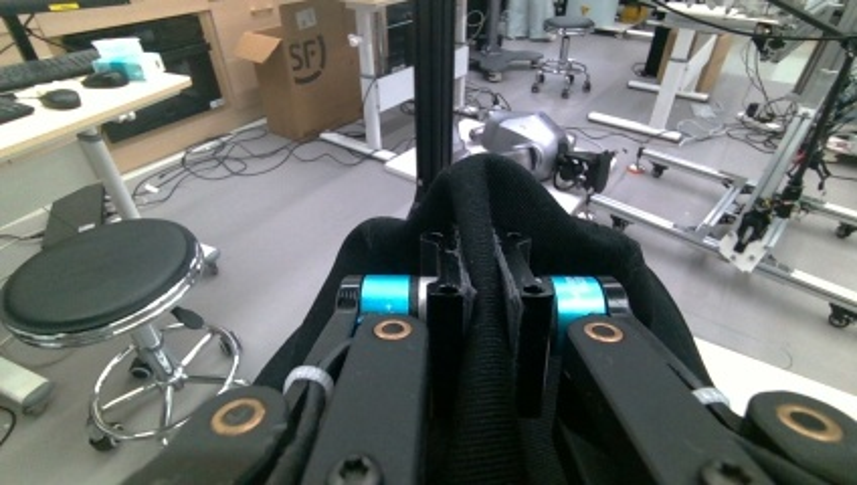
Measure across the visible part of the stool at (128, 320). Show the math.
Physical size ≈ 40.1 cm
Opposite edges: (69, 240), (179, 389)
Size in the image = √((179 - 69)² + (389 - 240)²) = 185 px
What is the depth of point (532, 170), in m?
1.794
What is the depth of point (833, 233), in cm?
163.9
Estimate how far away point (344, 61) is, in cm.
222.8
